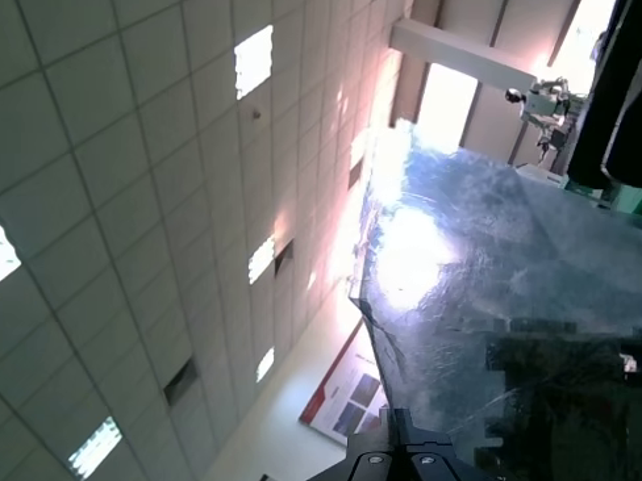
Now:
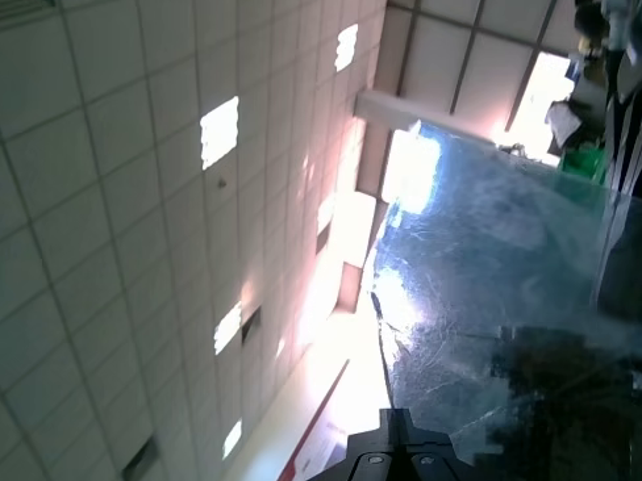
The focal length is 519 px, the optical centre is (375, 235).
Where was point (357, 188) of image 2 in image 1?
[391, 123]
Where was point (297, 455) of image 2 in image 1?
[327, 382]
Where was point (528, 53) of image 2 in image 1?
out of view
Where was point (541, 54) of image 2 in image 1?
out of view
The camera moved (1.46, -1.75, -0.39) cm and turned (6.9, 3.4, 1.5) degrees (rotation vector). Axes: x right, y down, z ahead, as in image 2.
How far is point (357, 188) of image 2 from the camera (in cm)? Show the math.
In image 1: (391, 123)
Lens distortion: small
With the camera's turn undone = (391, 123) rotated by (-6.9, -3.4, -1.5) degrees = (358, 187)
Shift in x = 358 − 357 = 1 px, too small to triangulate
Depth by eye ≈ 692.2 cm
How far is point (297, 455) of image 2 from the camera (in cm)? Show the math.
In image 1: (327, 382)
Lens distortion: small
With the camera's turn undone = (327, 382) rotated by (-6.9, -3.4, -1.5) degrees = (298, 455)
Shift in x = 298 − 297 = 1 px, too small to triangulate
Depth by eye ≈ 658.3 cm
